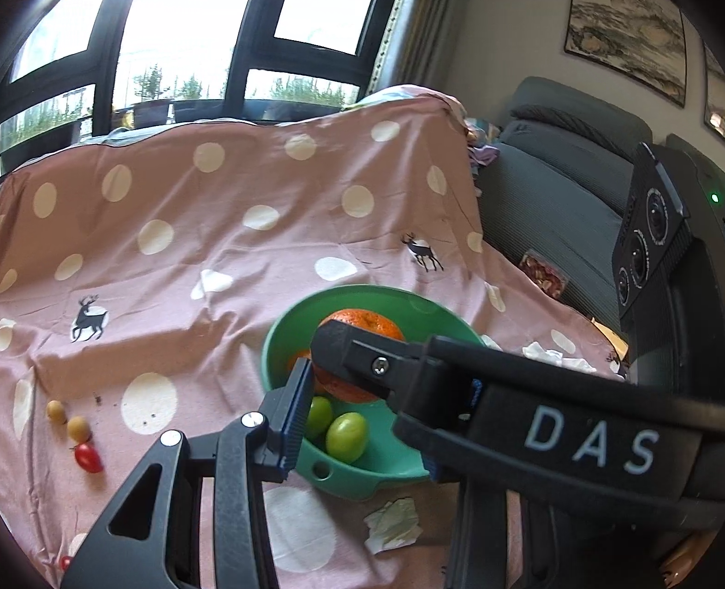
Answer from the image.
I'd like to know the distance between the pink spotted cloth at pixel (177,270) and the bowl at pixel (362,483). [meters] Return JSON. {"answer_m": 0.376}
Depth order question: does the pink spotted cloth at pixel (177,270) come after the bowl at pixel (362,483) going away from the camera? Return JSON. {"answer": true}
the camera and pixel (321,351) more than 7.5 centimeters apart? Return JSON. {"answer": true}
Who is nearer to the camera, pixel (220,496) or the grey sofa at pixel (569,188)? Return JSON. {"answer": "pixel (220,496)"}
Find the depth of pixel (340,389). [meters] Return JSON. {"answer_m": 0.110}
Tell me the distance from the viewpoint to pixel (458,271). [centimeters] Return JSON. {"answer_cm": 54.7}
